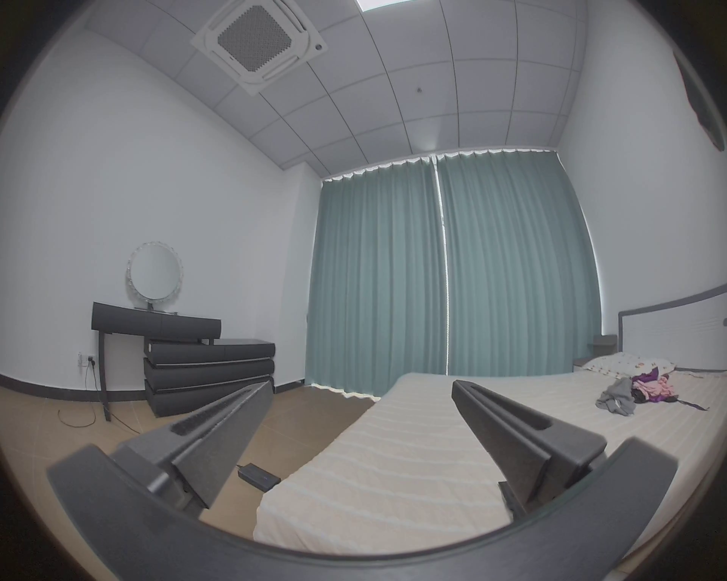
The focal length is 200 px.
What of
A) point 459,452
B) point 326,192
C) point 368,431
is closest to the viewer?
point 459,452

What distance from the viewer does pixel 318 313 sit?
2.329 meters

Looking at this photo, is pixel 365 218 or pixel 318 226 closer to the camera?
pixel 365 218

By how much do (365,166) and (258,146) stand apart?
1.443 metres

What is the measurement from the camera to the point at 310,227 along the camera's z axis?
2490 mm

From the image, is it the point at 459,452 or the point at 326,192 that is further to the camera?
the point at 326,192

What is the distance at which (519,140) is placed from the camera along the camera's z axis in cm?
155.9

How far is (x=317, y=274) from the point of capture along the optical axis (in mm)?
2438

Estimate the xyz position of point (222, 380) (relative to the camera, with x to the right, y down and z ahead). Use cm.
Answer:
(-119.5, 76.0, 136.7)

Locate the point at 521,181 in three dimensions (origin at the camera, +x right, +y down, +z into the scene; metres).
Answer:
(1.795, -1.243, 1.656)

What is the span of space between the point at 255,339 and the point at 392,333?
1.486 m

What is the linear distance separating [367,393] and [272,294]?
148.6 centimetres

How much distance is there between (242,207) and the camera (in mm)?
1891

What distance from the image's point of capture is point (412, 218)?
2081 mm

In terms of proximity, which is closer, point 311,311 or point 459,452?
point 459,452

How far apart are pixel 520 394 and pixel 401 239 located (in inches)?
69.59

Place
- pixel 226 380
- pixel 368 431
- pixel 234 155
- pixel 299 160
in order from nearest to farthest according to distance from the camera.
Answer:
pixel 368 431 → pixel 226 380 → pixel 234 155 → pixel 299 160

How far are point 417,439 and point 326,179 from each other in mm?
3166

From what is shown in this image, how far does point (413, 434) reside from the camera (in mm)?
567

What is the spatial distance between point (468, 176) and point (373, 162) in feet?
4.036

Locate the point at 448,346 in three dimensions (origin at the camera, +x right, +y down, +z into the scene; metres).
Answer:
(0.806, 0.515, 1.729)

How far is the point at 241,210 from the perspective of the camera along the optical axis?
1.876m

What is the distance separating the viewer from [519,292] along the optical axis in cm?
154.3
